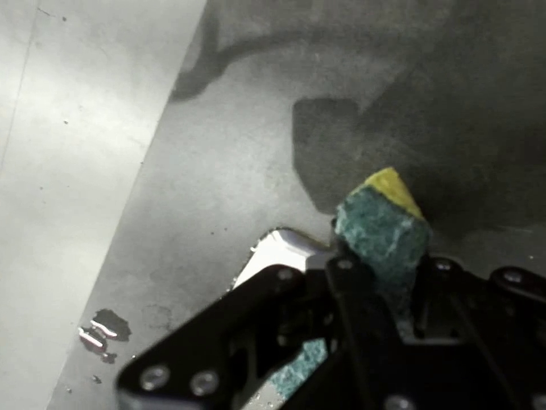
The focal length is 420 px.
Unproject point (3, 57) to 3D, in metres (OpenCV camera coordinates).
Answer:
(-0.692, -0.378, 1.117)

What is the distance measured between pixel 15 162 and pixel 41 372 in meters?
0.812

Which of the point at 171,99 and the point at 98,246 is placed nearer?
the point at 171,99

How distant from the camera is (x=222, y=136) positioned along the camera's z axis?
177mm

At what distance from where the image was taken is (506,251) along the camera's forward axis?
176 millimetres

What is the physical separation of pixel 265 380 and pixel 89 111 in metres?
1.174

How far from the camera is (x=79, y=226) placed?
4.246 ft

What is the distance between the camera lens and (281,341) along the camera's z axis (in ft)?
0.403

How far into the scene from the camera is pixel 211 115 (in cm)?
17.4

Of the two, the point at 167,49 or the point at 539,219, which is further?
the point at 167,49

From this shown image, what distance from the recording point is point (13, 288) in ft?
4.695

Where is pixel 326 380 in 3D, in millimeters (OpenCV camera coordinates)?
(11, 36, 84)

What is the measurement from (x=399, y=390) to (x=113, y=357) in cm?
20.5

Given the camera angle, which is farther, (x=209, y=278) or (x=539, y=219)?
(x=209, y=278)

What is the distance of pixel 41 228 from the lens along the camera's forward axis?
4.316ft

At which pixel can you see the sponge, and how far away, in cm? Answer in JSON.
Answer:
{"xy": [384, 230], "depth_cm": 13.5}

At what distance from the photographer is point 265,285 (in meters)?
0.114

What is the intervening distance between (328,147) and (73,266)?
1.371m
